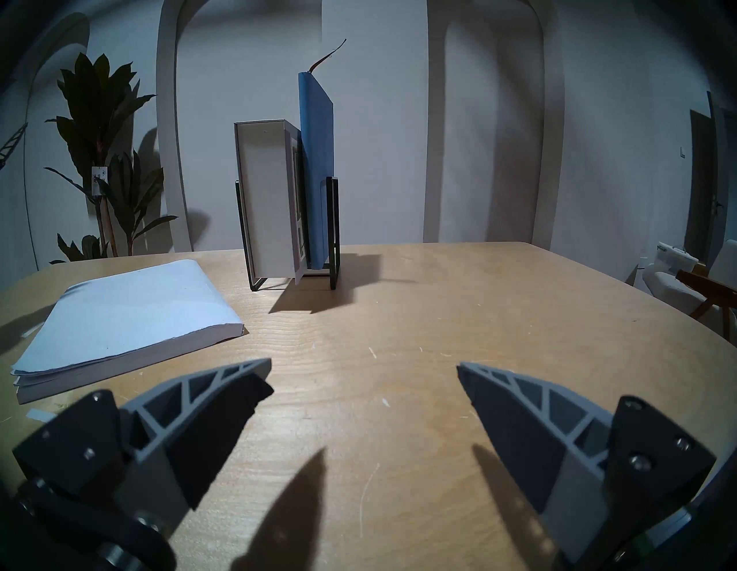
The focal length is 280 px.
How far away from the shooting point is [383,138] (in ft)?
4.211

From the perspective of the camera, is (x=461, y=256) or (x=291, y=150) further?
(x=461, y=256)

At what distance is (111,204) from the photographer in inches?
41.37

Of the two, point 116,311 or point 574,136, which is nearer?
point 116,311

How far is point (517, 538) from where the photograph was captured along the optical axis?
96 mm

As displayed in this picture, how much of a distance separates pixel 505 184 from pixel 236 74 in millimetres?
1610

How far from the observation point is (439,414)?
0.558 feet

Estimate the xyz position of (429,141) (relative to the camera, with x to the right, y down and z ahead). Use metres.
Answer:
(0.357, -0.792, 1.486)

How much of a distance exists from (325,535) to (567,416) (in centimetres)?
10.7

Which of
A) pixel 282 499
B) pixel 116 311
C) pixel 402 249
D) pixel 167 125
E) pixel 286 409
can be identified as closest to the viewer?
pixel 282 499

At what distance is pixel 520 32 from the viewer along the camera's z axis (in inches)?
51.27

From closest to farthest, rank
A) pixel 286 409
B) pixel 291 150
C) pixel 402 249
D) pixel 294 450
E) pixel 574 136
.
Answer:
pixel 294 450
pixel 286 409
pixel 291 150
pixel 402 249
pixel 574 136

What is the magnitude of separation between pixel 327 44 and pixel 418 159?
675 mm

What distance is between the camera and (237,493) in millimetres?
120

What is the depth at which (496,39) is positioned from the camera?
1319 mm

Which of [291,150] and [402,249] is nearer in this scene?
[291,150]

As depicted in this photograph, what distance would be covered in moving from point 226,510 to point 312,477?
4.4 cm

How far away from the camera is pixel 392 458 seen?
0.141 m

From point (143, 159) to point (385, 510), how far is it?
167.5 centimetres

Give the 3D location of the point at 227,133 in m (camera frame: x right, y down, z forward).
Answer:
(-0.719, -0.793, 1.364)

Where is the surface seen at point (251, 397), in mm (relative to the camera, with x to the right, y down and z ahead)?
(-41, 41, 98)

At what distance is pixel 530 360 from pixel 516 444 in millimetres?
169

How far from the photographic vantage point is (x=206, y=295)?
0.309m
